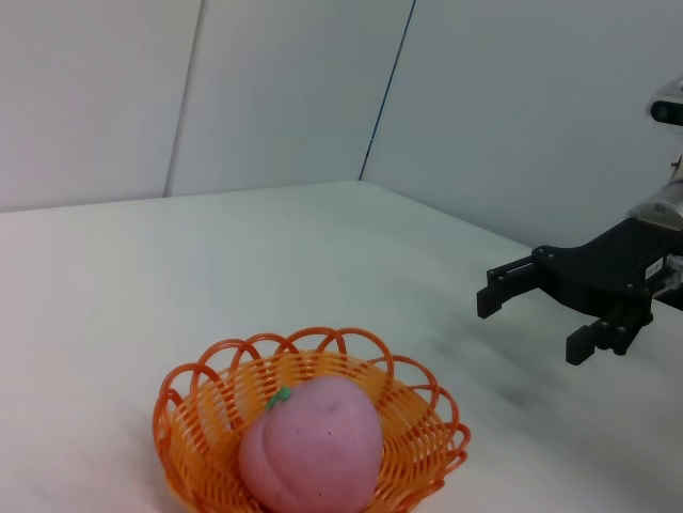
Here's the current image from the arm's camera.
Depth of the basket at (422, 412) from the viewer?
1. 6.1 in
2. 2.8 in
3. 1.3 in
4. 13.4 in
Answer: 4
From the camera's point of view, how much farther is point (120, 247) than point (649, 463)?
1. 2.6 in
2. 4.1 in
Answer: 1
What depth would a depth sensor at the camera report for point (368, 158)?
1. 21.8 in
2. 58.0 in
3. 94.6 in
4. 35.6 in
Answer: 4
